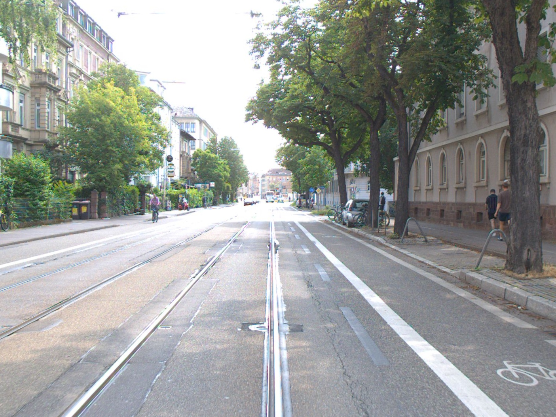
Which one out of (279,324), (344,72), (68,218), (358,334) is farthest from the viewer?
(68,218)

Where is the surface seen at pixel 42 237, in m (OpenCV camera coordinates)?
(-8.64, 1.02, 23.65)

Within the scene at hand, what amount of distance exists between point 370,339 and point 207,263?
830 centimetres

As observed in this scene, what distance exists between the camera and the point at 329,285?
11.2 m

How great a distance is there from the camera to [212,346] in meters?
6.75

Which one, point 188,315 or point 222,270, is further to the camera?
point 222,270

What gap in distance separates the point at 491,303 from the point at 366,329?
3216 millimetres

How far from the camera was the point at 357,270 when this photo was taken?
13878 millimetres

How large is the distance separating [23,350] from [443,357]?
4199mm

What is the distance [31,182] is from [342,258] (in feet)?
62.7

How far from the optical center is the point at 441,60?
66.9ft

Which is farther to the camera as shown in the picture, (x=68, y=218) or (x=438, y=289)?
(x=68, y=218)

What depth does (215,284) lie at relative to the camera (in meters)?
11.3

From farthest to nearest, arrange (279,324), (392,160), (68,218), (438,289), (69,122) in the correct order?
(392,160) > (69,122) > (68,218) > (438,289) > (279,324)

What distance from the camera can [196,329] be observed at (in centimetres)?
752

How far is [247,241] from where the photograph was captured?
21929 millimetres

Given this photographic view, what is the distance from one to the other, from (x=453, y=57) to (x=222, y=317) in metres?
15.5

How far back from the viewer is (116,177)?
4336cm

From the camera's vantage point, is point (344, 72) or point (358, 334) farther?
point (344, 72)

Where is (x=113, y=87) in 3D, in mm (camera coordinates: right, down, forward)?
(-11602, -8171, 45289)

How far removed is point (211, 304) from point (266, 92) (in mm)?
33741

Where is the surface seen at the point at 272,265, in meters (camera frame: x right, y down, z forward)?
(-0.13, 1.24, 14.66)

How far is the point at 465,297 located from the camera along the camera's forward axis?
10.4 meters
